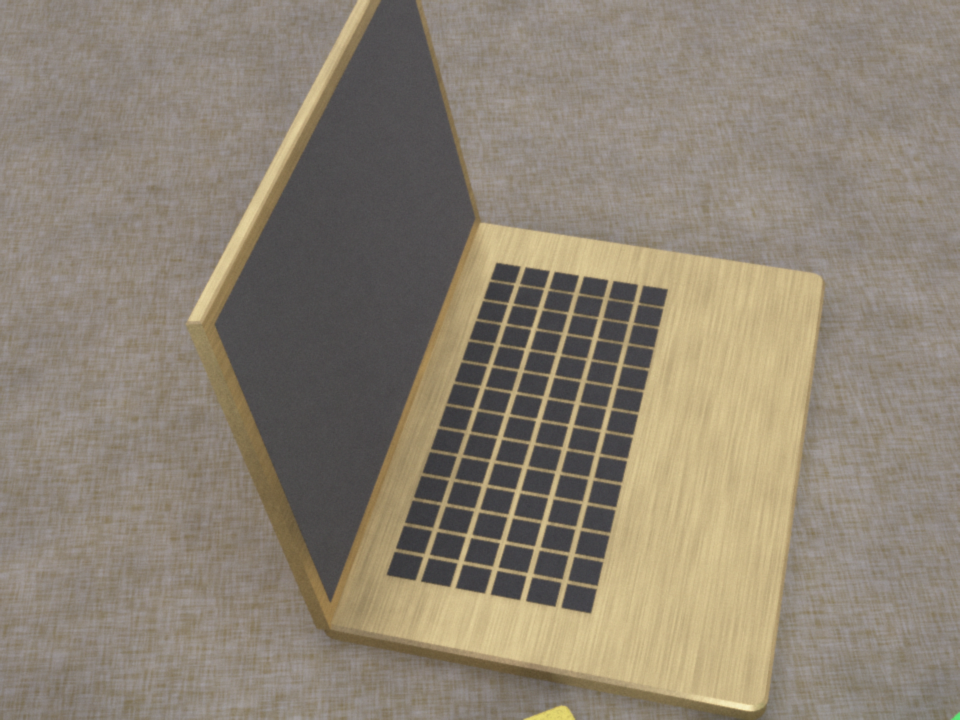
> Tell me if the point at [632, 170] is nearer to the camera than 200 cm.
yes
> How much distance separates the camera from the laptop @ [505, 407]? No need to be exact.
101 cm
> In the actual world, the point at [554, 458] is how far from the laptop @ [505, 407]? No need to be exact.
5 cm
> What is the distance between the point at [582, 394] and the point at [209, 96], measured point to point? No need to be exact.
41 cm
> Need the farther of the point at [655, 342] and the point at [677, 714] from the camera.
the point at [655, 342]
